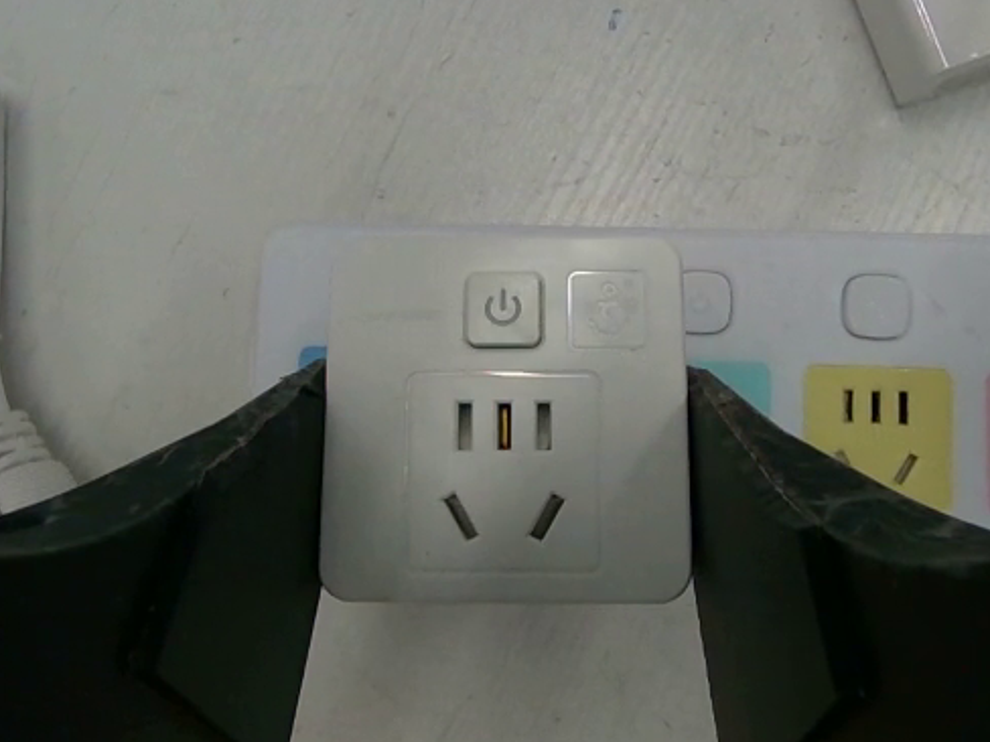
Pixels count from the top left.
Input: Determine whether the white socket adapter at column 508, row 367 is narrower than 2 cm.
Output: No
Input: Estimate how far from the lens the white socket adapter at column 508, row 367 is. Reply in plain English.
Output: Close to 12.8 cm.
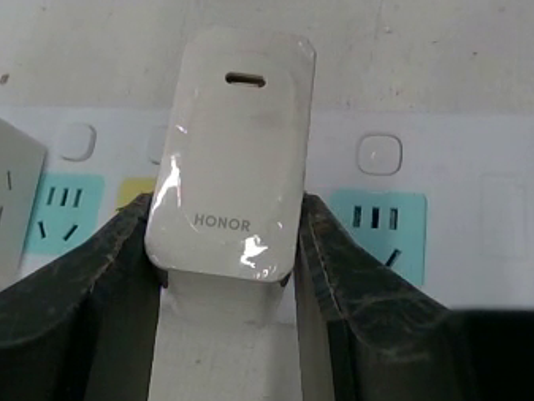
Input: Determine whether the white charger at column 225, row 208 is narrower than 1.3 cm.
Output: No
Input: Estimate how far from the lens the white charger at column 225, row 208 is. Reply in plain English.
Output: Close to 11.8 cm.
